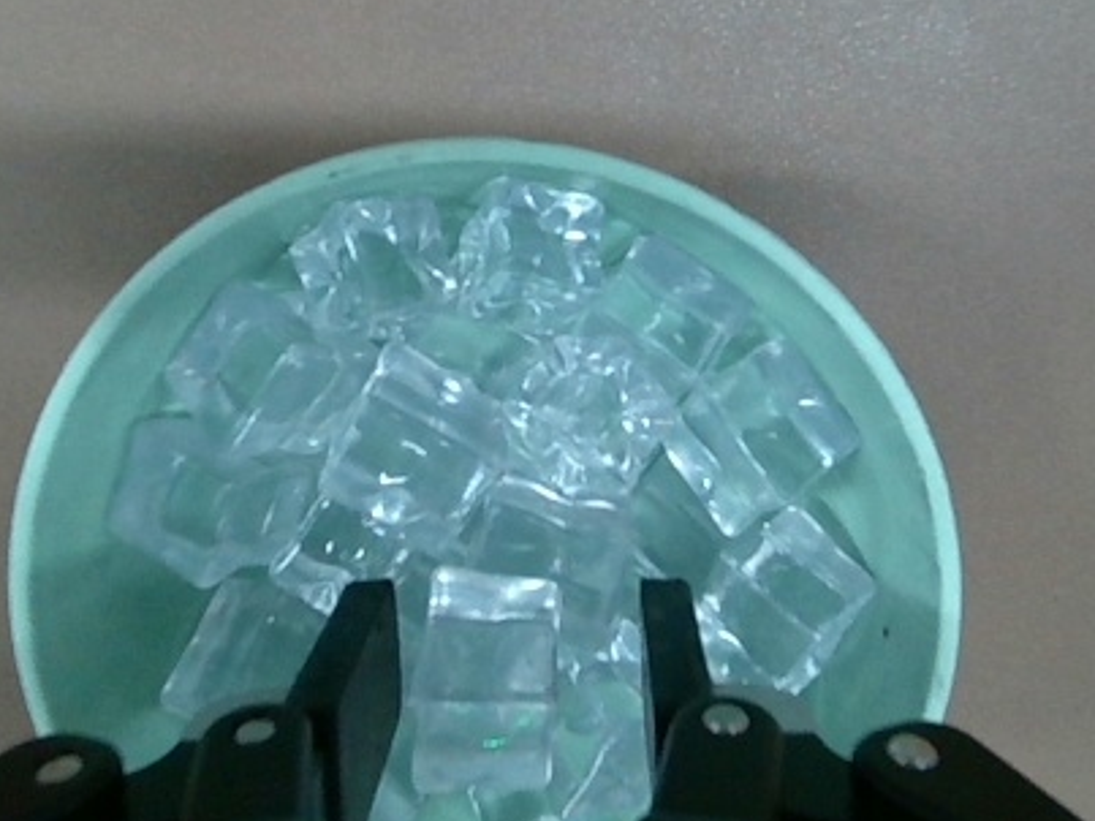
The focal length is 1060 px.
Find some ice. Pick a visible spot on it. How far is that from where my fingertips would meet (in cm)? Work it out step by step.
Where the fingertips would meet: at (515, 637), depth ≈ 16.4 cm
Ice: at (485, 670), depth ≈ 16.5 cm
Ahead = object depth − fingertip depth = 16.5 − 16.4 = 0.1 cm
Right of the fingertips ≈ -0.5 cm
Down from the fingertips ≈ 0.6 cm
Straight-line distance = √(ahead² + right² + down²) = √(0.1² + (-0.5)² + 0.6²) = 0.8 cm
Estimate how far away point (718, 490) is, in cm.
17.1
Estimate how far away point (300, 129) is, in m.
0.191
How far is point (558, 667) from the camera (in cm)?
17.3
